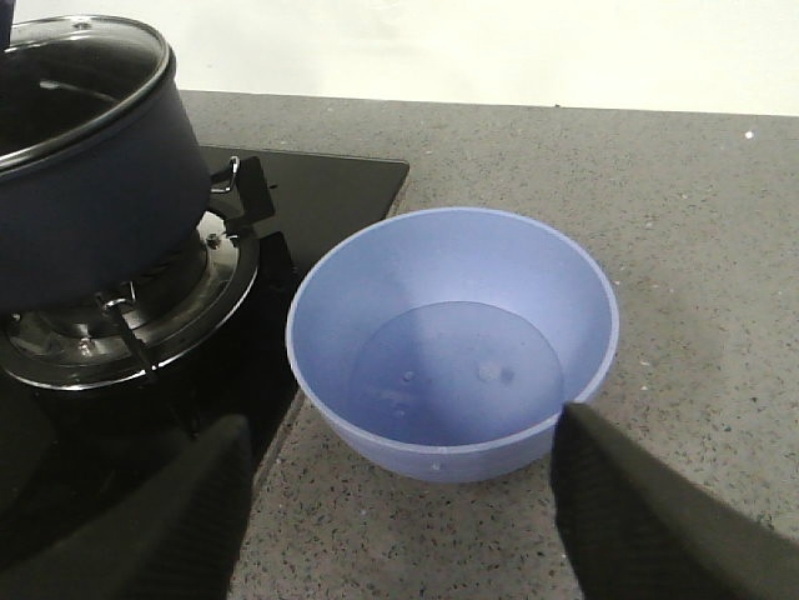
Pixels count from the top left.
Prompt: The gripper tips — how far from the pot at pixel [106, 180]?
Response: 23.2cm.

